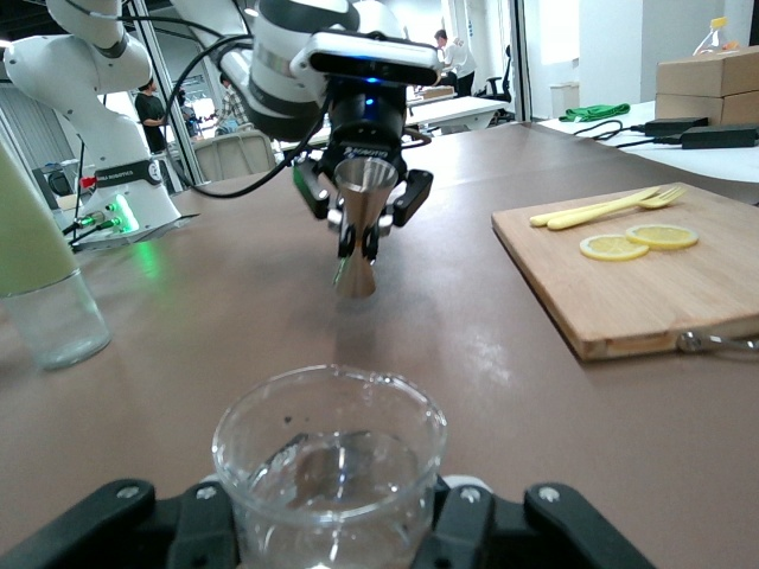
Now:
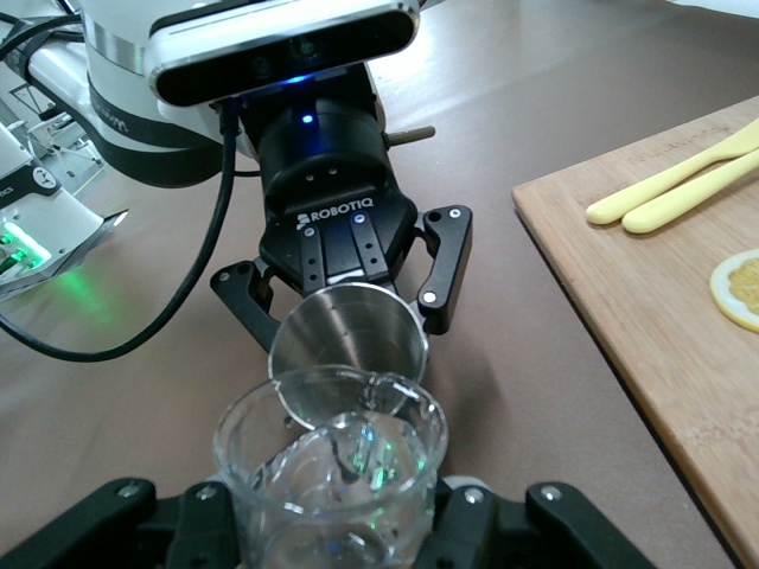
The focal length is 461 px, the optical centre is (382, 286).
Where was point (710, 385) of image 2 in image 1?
[565, 272]
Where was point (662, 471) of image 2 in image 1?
[535, 307]
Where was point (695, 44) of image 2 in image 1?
[626, 169]
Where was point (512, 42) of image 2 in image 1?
[515, 156]
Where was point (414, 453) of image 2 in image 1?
moved
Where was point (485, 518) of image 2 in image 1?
on the gripper
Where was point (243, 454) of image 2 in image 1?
moved
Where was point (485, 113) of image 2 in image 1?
[486, 187]
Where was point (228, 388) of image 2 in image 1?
[289, 286]
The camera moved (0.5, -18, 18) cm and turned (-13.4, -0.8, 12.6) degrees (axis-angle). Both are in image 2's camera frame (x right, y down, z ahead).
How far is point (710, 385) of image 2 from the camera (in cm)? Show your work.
In image 1: (565, 272)
Lens distortion: small
Without the rotation = (565, 272) rotated by (13.4, 0.8, -12.6) degrees = (561, 118)
Shift in y = 118 - 385 = -267 px
Pixels from centre = 118 - 286 = -168 px
Depth = (focal length * move down - pixels from centre * move ahead) / shift = (461 * (-18) - (-168) * 18) / (-267) = (-8298 - (-3024)) / (-267) = -5274 / (-267) = 19.8 cm
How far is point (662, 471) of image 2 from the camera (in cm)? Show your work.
In image 1: (535, 307)
Lens distortion: small
Without the rotation = (535, 307) rotated by (13.4, 0.8, -12.6) degrees = (535, 163)
Shift in y = 163 - 471 = -308 px
Pixels from centre = 163 - 286 = -123 px
Depth = (focal length * move down - pixels from centre * move ahead) / shift = (461 * (-18) - (-123) * 18) / (-308) = (-8298 - (-2214)) / (-308) = -6084 / (-308) = 19.8 cm
